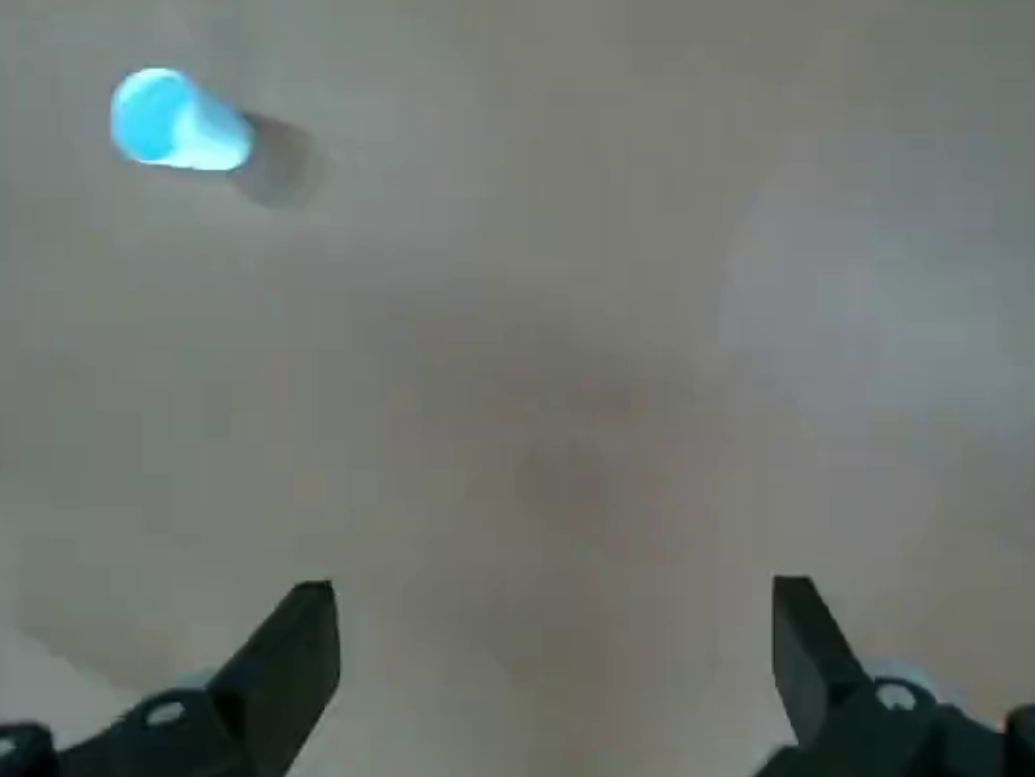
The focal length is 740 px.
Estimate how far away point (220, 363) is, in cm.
67.0
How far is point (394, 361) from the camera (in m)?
0.638
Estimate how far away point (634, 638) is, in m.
0.596
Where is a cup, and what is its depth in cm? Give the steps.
Pixel: (168, 121)
Opposite edges: (176, 167), (188, 76)
Apparent size = √((188 - 176)² + (167 - 76)²) = 92 px
Actual size ≈ 7.4 cm
Depth = focal length × actual size / apparent size = 740 × 7.4 / 92 = 59.5 cm
